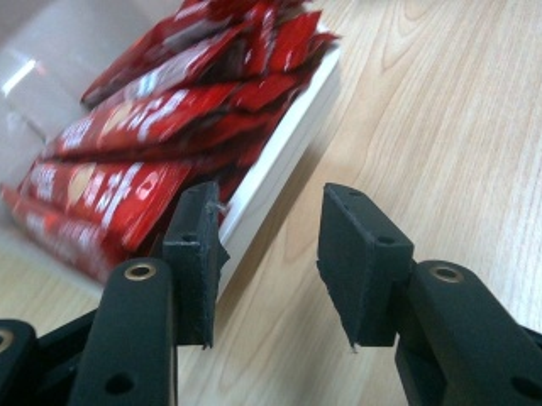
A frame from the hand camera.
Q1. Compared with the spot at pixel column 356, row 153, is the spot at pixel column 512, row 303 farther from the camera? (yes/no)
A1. No

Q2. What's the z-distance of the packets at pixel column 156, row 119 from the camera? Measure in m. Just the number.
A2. 0.115

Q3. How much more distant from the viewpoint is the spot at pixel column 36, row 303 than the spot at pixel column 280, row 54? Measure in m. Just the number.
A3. 0.066

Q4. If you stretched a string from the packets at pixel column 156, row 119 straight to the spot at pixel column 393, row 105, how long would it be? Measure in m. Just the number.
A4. 0.134

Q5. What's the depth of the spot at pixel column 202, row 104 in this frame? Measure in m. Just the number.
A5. 0.114

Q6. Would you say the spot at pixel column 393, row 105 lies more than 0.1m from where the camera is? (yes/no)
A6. Yes

